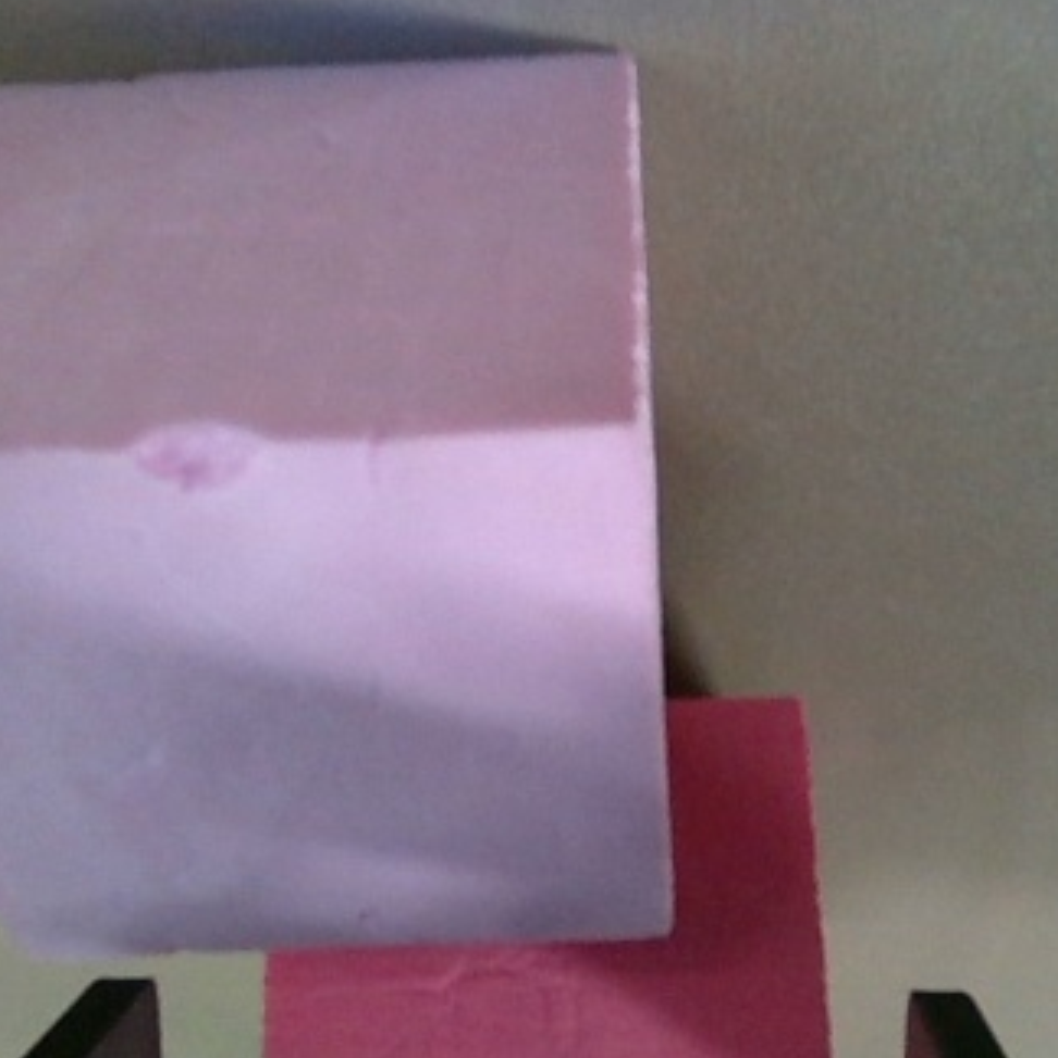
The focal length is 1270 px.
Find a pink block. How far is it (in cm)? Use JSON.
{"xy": [187, 481], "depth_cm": 7.9}
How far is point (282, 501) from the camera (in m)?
0.080
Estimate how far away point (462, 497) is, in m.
0.080
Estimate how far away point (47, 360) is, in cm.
8.5
